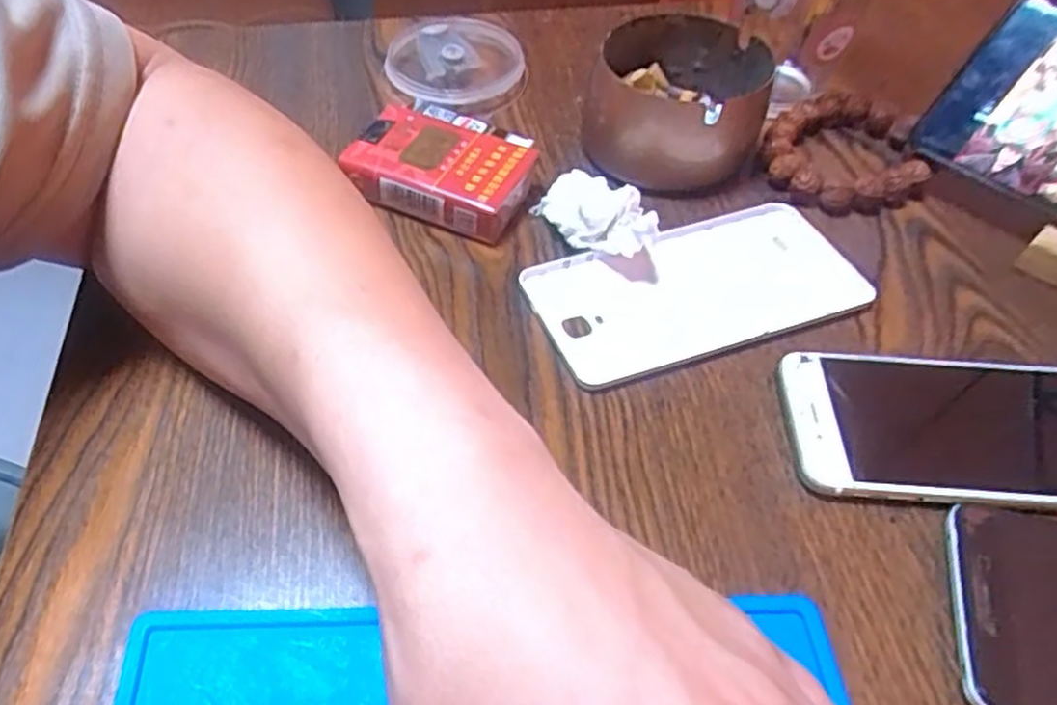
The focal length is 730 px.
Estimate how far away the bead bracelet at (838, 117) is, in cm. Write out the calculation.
Edges: (763, 167), (931, 167)
Real span: about 8.5 cm
Span in the image = 931 - 763 = 168 px
Depth = focal length * real span / span in the image = 730 * 8.5 / 168 = 36.9 cm
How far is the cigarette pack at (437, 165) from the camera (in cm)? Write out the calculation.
Edges: (349, 144), (522, 205)
Real span: about 9.2 cm
Span in the image = sqrt((522 - 349)^2 + (205 - 144)^2) = 183 px
Depth = focal length * real span / span in the image = 730 * 9.2 / 183 = 36.7 cm
